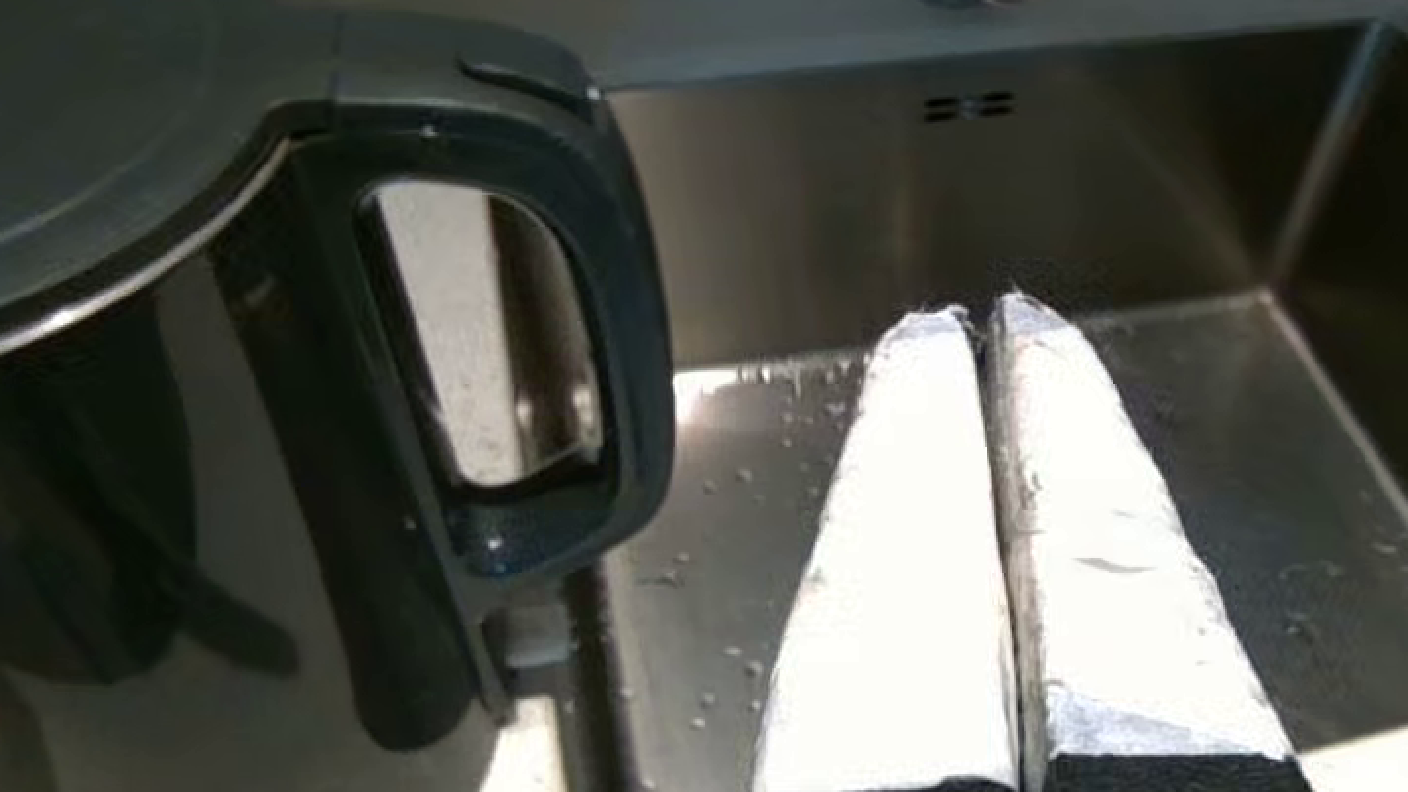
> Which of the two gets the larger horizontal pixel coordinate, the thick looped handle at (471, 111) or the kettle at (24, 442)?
the thick looped handle
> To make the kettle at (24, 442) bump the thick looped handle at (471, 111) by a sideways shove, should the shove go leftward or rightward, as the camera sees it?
rightward
